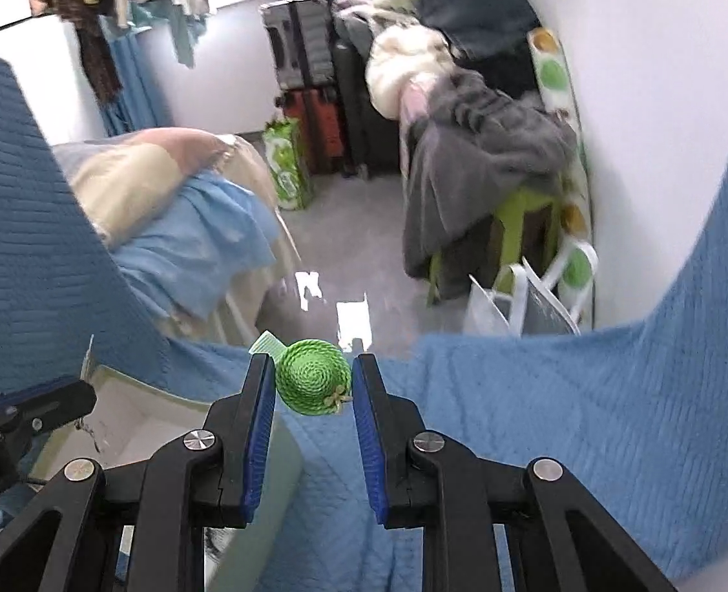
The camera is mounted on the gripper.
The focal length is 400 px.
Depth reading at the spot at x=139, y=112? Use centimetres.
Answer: 193.4
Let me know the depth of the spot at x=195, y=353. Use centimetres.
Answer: 52.5
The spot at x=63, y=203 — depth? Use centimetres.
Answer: 35.2
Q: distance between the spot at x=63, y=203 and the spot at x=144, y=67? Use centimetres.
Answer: 220.0
